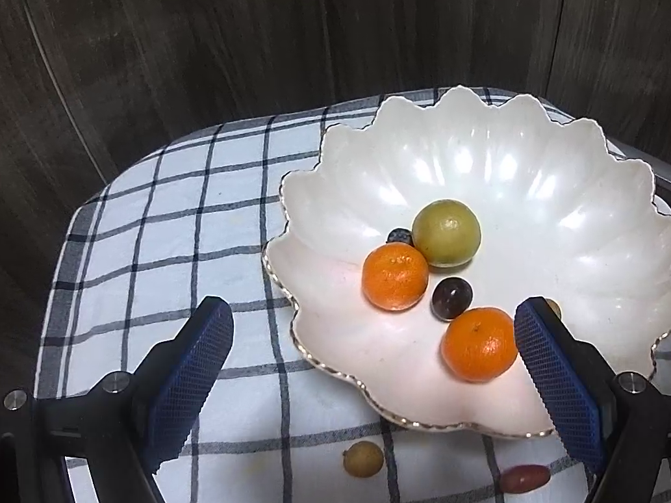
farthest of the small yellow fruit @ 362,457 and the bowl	The bowl.
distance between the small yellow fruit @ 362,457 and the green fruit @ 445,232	15.1 cm.
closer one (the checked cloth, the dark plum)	The dark plum.
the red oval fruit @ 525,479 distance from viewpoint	17.0 cm.
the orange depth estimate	25.0 cm.
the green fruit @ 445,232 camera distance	26.1 cm.
